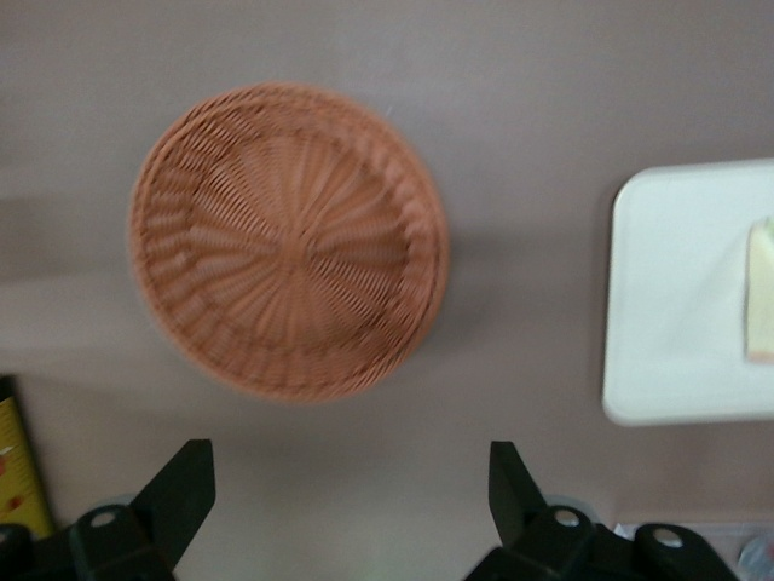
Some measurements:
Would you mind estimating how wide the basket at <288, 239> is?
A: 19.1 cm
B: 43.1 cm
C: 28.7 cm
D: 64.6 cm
C
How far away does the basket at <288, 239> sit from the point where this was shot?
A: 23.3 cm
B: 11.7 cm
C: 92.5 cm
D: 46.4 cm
D
